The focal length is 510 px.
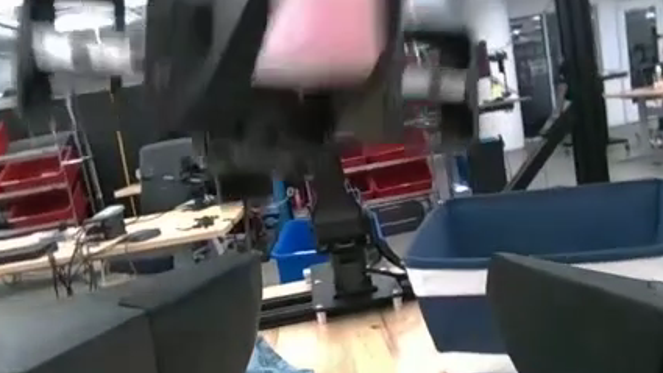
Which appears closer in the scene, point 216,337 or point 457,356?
point 216,337

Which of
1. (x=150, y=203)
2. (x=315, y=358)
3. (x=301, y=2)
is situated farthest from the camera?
(x=150, y=203)

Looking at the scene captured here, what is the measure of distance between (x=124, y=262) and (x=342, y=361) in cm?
164.5

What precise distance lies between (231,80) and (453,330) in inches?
14.98

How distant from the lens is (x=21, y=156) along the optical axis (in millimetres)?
4004

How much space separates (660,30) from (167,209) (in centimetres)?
472.7

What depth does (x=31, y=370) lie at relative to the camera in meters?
0.045

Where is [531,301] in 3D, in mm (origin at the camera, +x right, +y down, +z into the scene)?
(36, 21, 91)

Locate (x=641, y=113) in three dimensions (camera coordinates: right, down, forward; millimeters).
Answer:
(2970, -702, 4787)

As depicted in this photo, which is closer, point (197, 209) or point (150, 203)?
point (197, 209)

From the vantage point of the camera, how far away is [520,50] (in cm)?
462.5

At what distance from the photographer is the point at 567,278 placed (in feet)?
0.273

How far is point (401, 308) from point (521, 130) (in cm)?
429.6

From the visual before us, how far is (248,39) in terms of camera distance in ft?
0.461

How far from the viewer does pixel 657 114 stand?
184.67 inches

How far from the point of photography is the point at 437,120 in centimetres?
24.3

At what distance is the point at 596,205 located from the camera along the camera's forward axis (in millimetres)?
628

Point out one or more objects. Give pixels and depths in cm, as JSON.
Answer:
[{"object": "bottle", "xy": [322, 0], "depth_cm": 12.9}]
